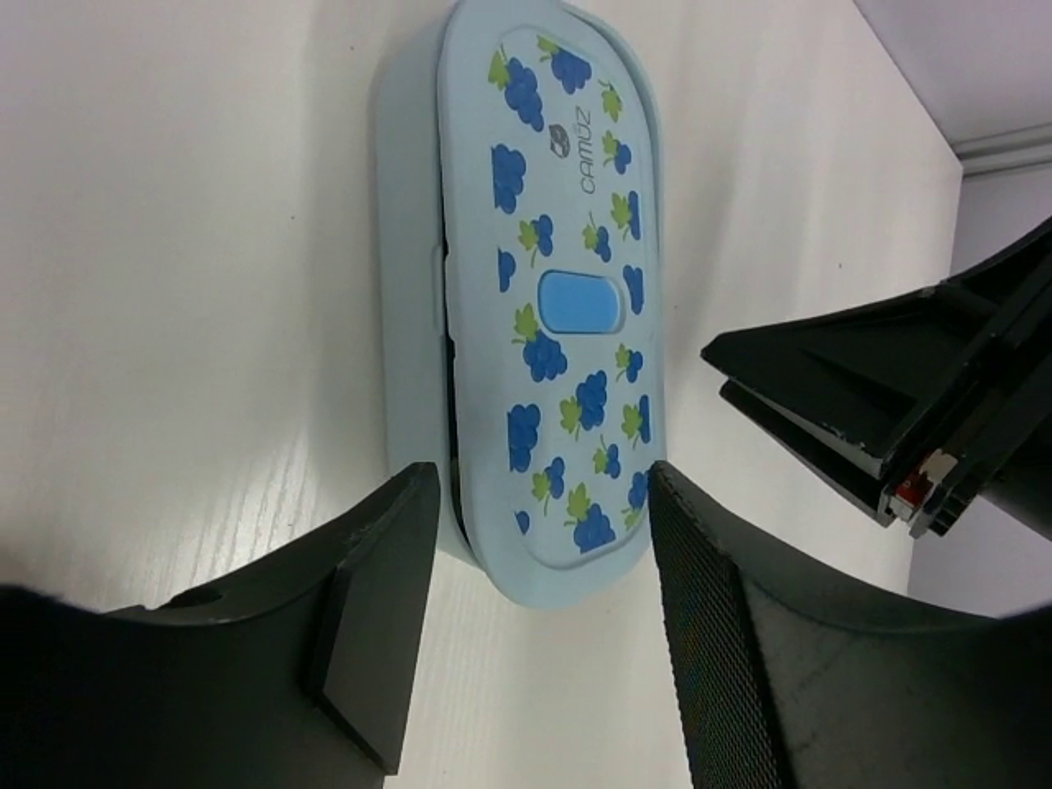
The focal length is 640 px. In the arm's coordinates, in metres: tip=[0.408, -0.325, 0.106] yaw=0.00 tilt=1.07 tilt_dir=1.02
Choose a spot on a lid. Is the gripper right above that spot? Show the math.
Lid: pixel (553, 280)
Where the gripper would land: (356, 448)
Offset right in the image ≈ 0.038 m
Offset up in the image ≈ 0.054 m
Image right, in the arm's axes = (cos(yaw), sin(yaw)) = (cos(0.00), sin(0.00)) = (1.000, 0.000)
Image up, in the arm's axes = (-sin(yaw), cos(yaw)) = (0.000, 1.000)
Move = offset right * image right + offset up * image up = 0.038 * (1.000, 0.000) + 0.054 * (0.000, 1.000) = (0.038, 0.054) m
New position = tip + move = (0.408, -0.325) + (0.038, 0.054) = (0.446, -0.271) m
Distance to move = sqrt(0.038^2 + 0.054^2) = 0.066 m
Lined up (within 0.02 m)? 0.066 >= 0.02, so no
